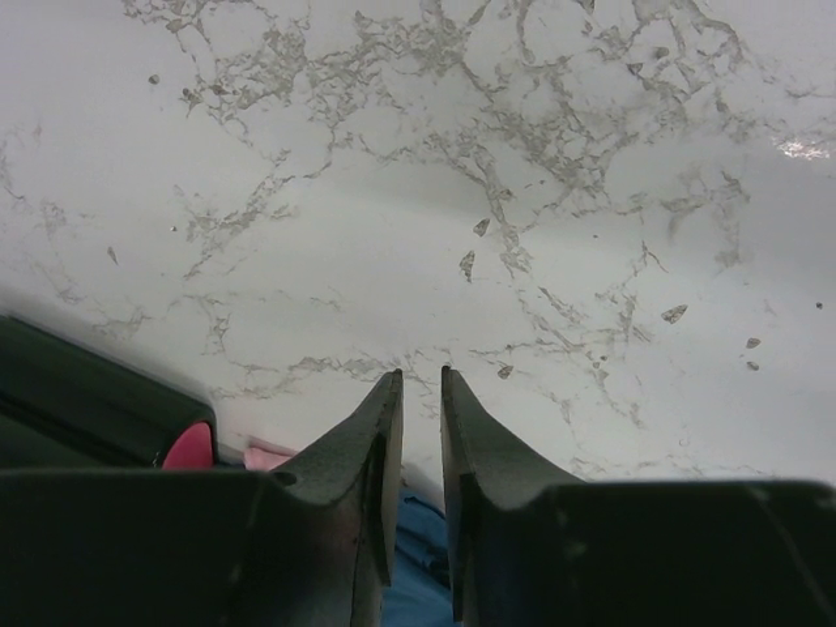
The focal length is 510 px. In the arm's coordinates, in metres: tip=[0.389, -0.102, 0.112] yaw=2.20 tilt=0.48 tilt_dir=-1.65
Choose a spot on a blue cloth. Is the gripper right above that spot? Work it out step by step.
Blue cloth: pixel (422, 581)
Spot straight below the gripper: (503, 244)
Gap right in the picture ~ -0.024 m
Gap up in the picture ~ -0.220 m
Picture right, in the arm's axes = (cos(yaw), sin(yaw)) = (cos(2.20), sin(2.20)) = (-0.589, 0.808)
Picture up, in the arm's axes = (-sin(yaw), cos(yaw)) = (-0.808, -0.589)
Move = gap right * picture right + gap up * picture up = -0.024 * (-0.589, 0.808) + (-0.220) * (-0.808, -0.589) = (0.192, 0.110) m
Goal = tip + move = (0.389, -0.102) + (0.192, 0.110) = (0.581, 0.008) m
Length of the move = sqrt(0.192**2 + 0.110**2) = 0.221 m
Lined up (within 0.02 m)? 0.221 >= 0.02, so no
